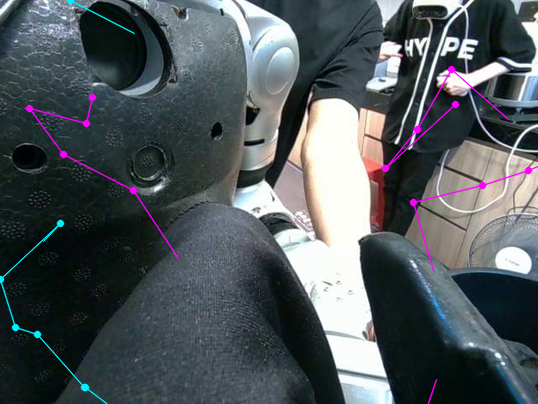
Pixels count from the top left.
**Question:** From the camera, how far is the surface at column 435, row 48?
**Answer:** ~113.3 centimeters

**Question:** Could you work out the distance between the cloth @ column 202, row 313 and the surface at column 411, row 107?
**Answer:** ~135.2 centimeters

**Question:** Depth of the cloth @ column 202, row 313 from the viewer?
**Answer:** ~7.3 centimeters

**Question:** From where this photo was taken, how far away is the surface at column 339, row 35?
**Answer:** ~54.1 centimeters

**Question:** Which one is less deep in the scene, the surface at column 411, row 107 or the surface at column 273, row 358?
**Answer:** the surface at column 273, row 358

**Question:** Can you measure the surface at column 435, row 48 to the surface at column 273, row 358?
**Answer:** ~133.3 centimeters

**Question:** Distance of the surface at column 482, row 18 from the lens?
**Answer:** ~106.7 centimeters

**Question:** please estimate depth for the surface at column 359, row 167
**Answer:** ~46.6 centimeters

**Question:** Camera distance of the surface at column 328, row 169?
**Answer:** ~45.6 centimeters

